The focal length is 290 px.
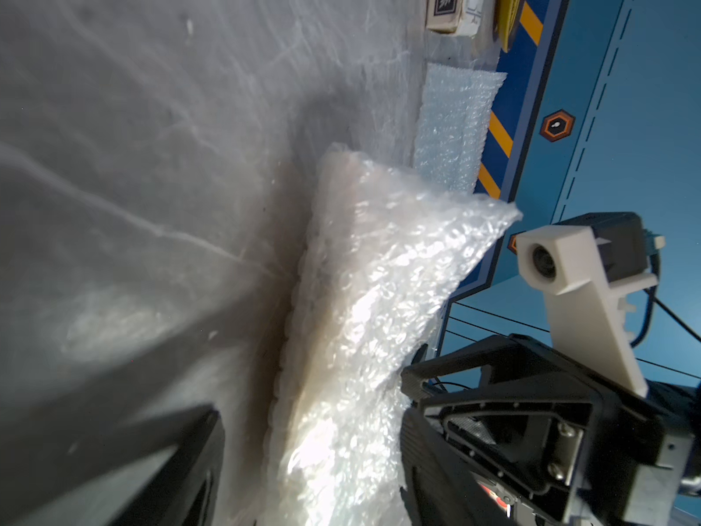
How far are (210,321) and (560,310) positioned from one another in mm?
199

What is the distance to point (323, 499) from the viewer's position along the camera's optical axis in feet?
0.365

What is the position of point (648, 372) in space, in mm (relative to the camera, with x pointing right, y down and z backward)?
(512, 178, -585)

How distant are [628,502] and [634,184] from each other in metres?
0.530

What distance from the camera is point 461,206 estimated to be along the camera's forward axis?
0.110 meters

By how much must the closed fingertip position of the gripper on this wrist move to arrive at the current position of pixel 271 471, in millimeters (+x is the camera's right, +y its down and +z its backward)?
(-16, 19, -5)

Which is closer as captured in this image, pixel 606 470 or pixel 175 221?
pixel 175 221

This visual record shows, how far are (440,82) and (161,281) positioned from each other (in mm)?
213

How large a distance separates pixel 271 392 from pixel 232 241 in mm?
68

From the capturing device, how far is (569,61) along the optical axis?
50.6 centimetres

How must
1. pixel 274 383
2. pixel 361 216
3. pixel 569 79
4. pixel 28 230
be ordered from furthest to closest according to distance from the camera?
pixel 569 79 > pixel 274 383 > pixel 361 216 > pixel 28 230

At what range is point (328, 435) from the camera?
106mm

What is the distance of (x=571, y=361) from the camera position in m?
0.196

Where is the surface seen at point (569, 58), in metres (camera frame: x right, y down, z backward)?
(0.339, -0.302, -0.505)

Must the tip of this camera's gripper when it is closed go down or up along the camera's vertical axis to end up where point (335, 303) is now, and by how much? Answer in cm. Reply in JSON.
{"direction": "up", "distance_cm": 3.7}

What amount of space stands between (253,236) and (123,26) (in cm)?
5.2

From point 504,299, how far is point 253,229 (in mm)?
665

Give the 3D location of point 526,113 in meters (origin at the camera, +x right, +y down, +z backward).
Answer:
(0.300, -0.242, -0.547)

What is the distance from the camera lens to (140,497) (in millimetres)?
57

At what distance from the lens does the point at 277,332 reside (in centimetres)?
11.1

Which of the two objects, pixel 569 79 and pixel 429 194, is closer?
pixel 429 194

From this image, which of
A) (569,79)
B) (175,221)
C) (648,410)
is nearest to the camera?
(175,221)

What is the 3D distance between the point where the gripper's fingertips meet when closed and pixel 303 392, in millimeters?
10

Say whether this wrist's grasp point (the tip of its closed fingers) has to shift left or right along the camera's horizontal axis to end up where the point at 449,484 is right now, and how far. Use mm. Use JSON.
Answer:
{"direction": "right", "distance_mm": 35}

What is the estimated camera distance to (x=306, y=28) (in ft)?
0.280

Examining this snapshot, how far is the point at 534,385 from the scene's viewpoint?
0.546ft
